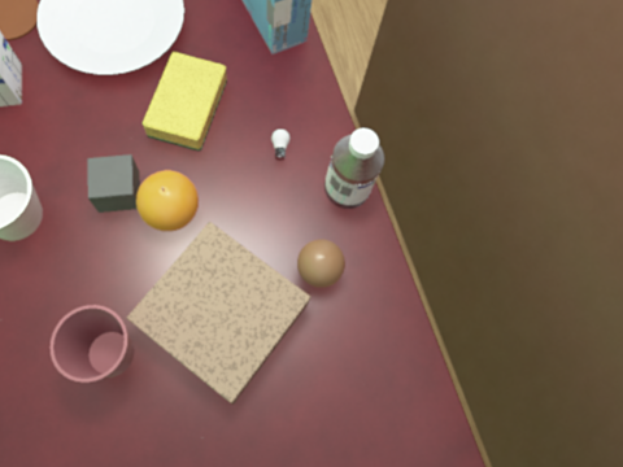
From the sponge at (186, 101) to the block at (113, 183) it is fourteen centimetres.
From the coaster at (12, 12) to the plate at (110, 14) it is fourteen centimetres.
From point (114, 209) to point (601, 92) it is fifty-nine centimetres.
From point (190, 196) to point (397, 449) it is thirty-seven centimetres.
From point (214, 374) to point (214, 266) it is twelve centimetres.
